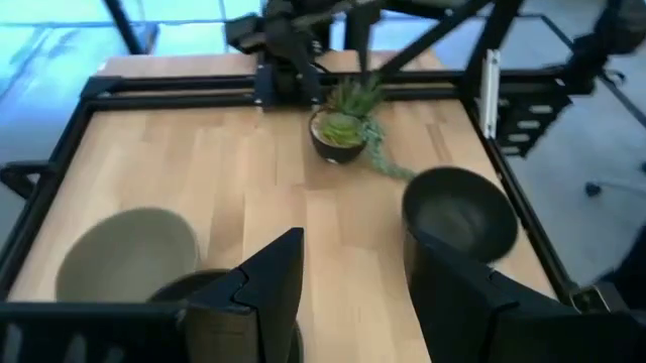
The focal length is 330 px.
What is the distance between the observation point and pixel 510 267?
0.466 metres

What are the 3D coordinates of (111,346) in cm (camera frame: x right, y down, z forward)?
(-2.4, 1.8, 3.6)

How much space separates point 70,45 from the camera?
2.256m

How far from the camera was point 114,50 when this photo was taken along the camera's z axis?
2243 mm

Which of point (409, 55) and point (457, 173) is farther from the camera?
point (409, 55)

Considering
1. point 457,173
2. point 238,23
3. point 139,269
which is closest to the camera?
point 238,23

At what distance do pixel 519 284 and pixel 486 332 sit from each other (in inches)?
0.55

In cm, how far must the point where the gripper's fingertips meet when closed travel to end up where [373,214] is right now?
40.4

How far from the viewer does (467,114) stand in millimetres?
658

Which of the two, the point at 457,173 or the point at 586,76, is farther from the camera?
the point at 586,76

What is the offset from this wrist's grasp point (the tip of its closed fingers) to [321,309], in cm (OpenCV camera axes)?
(-1.6, 14.2, 31.1)

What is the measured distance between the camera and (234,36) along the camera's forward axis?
30.4 cm

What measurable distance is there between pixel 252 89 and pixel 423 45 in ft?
1.095

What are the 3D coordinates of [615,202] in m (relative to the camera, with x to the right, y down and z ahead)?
(1.409, 0.086, 1.574)

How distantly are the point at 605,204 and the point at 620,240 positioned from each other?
7.69 inches

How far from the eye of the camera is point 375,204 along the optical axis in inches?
20.46

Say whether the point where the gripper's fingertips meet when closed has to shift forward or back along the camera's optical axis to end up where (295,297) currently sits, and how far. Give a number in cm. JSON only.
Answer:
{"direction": "back", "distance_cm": 2.4}

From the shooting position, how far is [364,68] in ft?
1.034

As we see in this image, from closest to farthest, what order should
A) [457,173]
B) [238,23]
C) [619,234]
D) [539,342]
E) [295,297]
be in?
[539,342], [295,297], [238,23], [457,173], [619,234]

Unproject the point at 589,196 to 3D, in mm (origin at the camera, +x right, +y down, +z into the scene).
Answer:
(1297, 57, 1588)

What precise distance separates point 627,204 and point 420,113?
1590mm

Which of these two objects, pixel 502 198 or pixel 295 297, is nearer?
pixel 295 297

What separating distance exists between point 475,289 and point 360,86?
48.7 cm

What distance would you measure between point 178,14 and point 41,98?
1074 millimetres

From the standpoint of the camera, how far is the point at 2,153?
1670 mm

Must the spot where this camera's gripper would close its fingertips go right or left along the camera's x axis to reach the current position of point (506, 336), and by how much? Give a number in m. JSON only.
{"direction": "right", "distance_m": 0.021}

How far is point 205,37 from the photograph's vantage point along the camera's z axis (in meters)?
2.285
